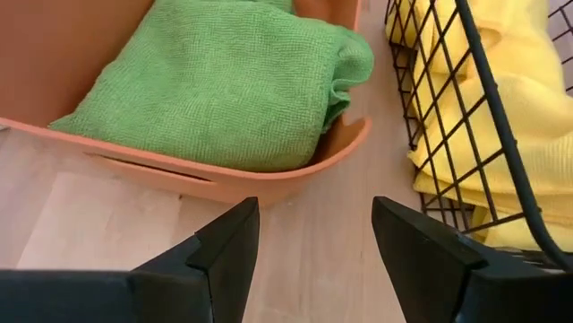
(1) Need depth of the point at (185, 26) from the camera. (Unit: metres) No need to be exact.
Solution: 0.19
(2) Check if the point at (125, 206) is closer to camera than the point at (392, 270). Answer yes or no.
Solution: no
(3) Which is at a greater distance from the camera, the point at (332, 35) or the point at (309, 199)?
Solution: point at (309, 199)
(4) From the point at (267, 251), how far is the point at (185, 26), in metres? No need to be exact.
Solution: 0.16
